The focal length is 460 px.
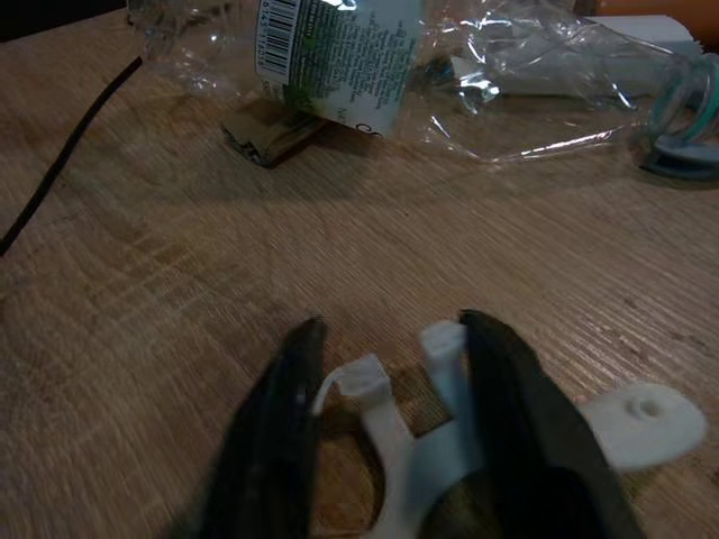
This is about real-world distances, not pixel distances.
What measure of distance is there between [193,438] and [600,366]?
101mm

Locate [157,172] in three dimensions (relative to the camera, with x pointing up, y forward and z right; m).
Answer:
(0.034, 0.174, -0.076)

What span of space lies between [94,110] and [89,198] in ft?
0.184

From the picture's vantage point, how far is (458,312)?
12.6 centimetres

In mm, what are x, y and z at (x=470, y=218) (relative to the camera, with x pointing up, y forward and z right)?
(14, 149, 37)

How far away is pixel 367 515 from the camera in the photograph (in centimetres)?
9.6

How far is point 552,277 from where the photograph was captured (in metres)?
0.132

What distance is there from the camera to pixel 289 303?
132mm

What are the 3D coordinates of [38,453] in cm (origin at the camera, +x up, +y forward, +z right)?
(-4.5, 10.7, -7.4)

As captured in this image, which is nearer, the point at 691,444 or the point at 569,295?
the point at 691,444

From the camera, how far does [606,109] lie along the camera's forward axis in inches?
6.30

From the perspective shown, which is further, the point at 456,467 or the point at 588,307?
the point at 588,307

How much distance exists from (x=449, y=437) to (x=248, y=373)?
53 millimetres

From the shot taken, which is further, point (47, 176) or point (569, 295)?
point (47, 176)

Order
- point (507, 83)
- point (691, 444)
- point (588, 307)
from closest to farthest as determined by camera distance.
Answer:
1. point (691, 444)
2. point (588, 307)
3. point (507, 83)

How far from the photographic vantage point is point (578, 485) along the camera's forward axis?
6.5 centimetres

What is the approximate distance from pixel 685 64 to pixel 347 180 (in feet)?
0.387

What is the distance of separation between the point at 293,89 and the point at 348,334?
8.8 centimetres

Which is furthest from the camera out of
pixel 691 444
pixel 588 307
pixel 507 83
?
pixel 507 83

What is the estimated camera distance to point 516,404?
0.250 ft

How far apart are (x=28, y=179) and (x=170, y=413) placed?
12.6 cm

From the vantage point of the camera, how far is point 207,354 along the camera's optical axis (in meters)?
0.122

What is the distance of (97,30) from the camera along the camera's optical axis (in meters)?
0.256
